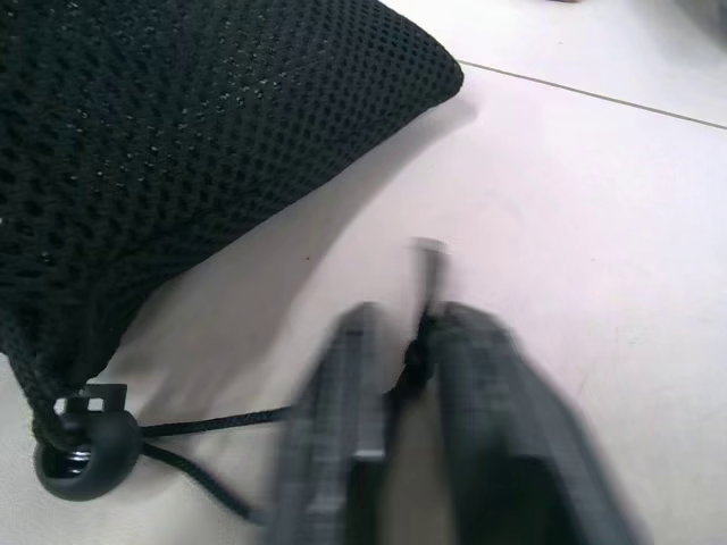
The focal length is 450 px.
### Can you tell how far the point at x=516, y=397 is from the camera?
~67 mm

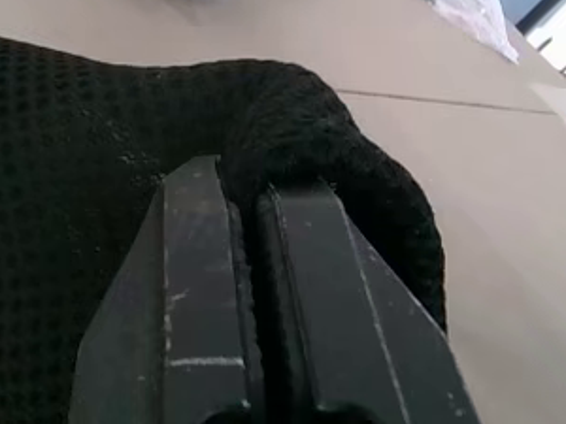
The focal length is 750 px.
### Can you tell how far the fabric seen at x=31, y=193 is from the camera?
~123 mm

